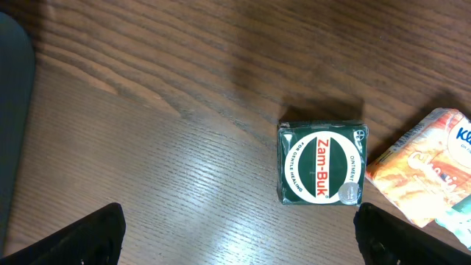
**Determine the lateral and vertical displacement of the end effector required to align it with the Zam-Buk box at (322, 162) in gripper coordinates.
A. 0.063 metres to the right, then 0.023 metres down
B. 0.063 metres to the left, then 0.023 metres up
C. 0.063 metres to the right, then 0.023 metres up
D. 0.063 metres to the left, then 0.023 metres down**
A. 0.063 metres to the right, then 0.023 metres down

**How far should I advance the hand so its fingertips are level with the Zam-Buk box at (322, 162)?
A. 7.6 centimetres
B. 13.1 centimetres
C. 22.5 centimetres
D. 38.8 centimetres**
A. 7.6 centimetres

